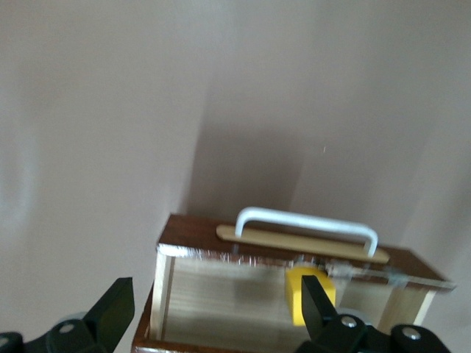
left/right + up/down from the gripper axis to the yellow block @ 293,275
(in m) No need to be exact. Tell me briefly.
Shift 0.08 metres to the right and 0.08 metres down.

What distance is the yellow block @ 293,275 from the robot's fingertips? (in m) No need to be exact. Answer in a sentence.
The gap between the jaw tips and the yellow block @ 293,275 is about 0.21 metres.

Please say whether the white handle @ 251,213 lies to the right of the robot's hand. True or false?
True.

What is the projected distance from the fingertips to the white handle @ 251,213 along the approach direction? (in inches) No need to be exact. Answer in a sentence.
Looking down the gripper's axis, the fingertips are behind the white handle @ 251,213 by 6 inches.

